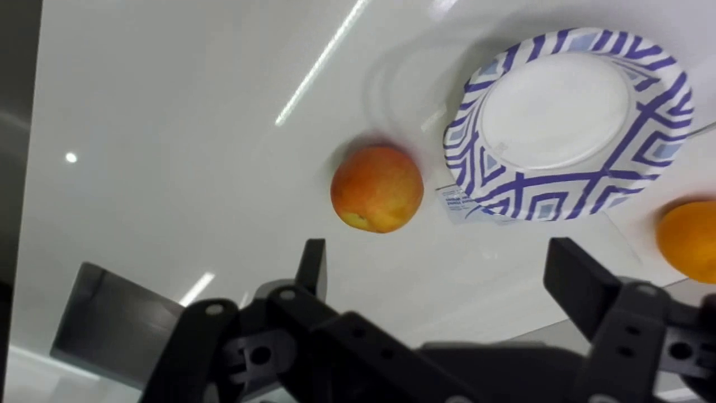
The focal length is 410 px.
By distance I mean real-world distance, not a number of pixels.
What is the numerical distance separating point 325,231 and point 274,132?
13.9cm

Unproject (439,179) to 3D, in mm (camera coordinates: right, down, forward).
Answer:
(73, -23, 380)

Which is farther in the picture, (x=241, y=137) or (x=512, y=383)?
(x=241, y=137)

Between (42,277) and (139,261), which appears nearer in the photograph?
(139,261)

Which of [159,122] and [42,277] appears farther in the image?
[42,277]

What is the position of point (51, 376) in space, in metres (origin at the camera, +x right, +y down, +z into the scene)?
(-0.902, 0.503, 1.198)

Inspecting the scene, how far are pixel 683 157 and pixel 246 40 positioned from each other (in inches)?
13.71

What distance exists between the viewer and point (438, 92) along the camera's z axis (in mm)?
316

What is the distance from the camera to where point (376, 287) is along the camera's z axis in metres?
0.533

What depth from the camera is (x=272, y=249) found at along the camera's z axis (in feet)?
1.679

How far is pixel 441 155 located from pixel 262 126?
162 mm

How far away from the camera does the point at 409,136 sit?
0.350 metres

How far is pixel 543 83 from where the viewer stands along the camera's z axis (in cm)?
29.6

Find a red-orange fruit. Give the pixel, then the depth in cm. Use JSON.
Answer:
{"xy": [378, 188], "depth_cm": 33.6}

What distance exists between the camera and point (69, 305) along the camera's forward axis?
2.530 feet

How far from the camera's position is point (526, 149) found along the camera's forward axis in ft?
1.116

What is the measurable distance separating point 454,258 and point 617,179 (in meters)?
0.186

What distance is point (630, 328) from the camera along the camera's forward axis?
9.2 centimetres
